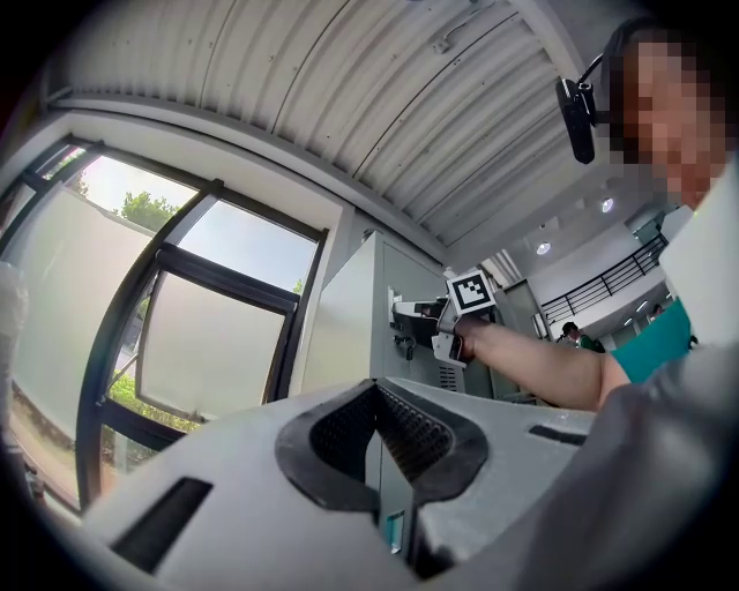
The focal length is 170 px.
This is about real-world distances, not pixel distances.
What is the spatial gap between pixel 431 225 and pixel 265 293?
1.571 metres

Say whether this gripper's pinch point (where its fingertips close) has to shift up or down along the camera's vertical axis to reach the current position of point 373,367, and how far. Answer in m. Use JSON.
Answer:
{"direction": "down", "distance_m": 0.074}

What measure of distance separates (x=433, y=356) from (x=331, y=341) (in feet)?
0.873

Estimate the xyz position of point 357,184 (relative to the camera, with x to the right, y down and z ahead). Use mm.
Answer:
(-105, -878, 1258)

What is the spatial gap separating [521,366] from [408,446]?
0.837 feet

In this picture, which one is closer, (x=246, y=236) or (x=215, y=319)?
(x=215, y=319)

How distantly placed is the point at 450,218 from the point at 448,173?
45.5 centimetres

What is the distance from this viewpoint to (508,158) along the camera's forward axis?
977 millimetres

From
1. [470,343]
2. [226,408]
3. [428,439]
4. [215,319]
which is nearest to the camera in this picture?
[428,439]

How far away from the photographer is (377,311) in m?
0.349

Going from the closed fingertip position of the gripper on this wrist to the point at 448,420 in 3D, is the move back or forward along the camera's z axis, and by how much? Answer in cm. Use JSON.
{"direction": "back", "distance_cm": 5.3}

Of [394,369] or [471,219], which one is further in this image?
[471,219]

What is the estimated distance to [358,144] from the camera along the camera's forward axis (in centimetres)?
105.0

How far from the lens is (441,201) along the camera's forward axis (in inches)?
55.12

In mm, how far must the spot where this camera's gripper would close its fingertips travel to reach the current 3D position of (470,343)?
226

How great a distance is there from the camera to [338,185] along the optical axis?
1145 millimetres

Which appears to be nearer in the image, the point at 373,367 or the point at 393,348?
the point at 373,367

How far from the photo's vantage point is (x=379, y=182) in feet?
4.298

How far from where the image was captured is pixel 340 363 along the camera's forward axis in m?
0.378

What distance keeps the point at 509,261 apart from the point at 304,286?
20.282 ft

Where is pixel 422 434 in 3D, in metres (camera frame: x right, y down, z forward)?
(0.023, 0.063, 0.064)

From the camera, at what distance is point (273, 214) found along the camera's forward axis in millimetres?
1163

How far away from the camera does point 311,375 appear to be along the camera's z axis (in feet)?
1.666

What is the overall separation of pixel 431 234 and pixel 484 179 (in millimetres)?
734

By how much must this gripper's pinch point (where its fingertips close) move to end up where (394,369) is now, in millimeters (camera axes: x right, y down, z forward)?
(36, 88, 198)

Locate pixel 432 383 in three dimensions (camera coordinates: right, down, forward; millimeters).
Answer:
(136, 199, 349)

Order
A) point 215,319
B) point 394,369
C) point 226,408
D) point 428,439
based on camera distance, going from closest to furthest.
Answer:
point 428,439
point 394,369
point 226,408
point 215,319
